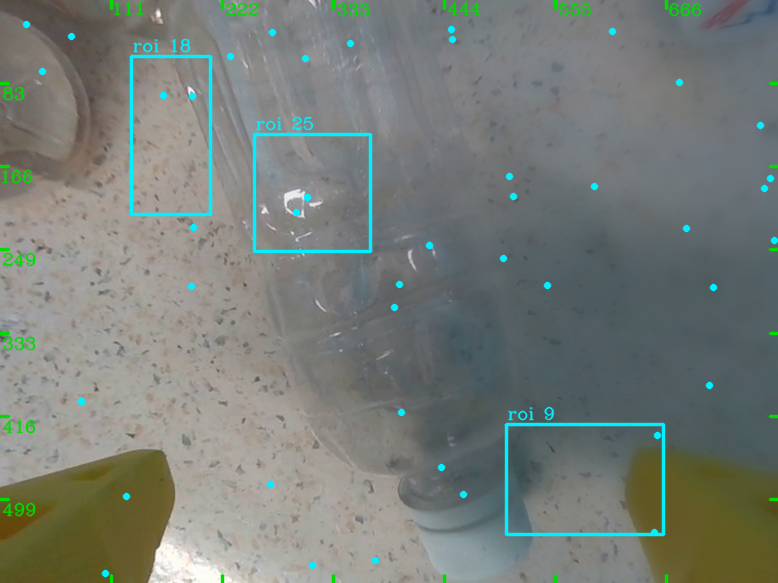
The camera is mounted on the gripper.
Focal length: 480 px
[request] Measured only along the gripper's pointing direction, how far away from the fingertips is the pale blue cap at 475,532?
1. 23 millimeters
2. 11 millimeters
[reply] 2
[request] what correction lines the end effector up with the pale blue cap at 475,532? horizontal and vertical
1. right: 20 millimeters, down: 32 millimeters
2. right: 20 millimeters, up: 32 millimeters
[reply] 1
